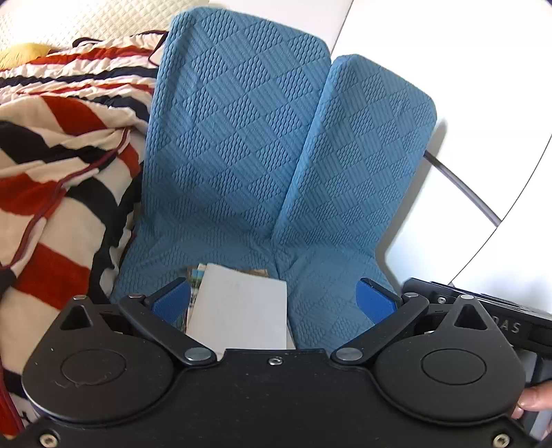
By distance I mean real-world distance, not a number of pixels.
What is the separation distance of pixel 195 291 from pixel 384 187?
0.544 meters

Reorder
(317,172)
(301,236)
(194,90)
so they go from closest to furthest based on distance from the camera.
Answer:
(194,90), (317,172), (301,236)

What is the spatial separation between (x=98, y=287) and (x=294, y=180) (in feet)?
1.545

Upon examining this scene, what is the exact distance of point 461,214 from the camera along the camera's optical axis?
0.586 meters

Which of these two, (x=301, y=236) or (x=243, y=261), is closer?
(x=243, y=261)

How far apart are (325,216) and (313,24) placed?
1.335 meters

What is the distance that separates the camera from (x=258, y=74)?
479 mm

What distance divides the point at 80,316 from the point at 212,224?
23.07 inches

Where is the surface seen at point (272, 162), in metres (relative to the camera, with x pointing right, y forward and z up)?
(-0.007, 0.590, 0.130)

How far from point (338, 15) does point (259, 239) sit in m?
1.504

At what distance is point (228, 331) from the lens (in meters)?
0.409

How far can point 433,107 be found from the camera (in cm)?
55.5

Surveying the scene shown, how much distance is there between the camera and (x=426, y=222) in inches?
27.70

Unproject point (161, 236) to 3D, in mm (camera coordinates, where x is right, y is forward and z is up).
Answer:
(-271, 575, -44)

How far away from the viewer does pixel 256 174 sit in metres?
0.603

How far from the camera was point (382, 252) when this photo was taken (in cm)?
86.8

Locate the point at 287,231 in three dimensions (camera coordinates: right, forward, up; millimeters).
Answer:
(31, 671, -34)

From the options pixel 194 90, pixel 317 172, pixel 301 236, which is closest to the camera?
pixel 194 90

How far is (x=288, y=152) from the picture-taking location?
579 millimetres

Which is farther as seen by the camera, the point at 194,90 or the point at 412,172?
the point at 412,172

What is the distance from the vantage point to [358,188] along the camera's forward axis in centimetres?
65.0

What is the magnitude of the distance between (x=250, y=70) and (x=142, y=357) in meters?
0.542

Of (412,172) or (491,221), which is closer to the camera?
(491,221)
